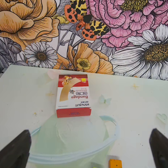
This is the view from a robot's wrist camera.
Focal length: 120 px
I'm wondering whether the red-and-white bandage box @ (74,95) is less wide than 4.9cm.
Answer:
no
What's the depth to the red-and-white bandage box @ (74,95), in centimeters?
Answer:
38.1
